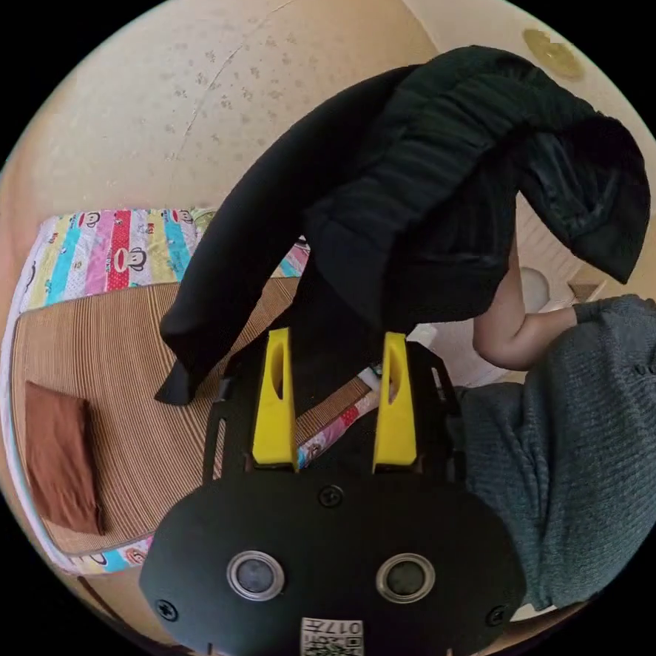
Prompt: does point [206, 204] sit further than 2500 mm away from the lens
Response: no

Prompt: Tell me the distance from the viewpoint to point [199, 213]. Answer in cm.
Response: ~98.8 cm

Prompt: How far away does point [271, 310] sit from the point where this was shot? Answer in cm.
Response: ~87.8 cm

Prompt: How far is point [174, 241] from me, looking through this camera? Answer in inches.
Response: ~31.9 in

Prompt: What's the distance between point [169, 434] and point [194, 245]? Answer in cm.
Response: ~87.1 cm

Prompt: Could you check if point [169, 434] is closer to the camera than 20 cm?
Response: no

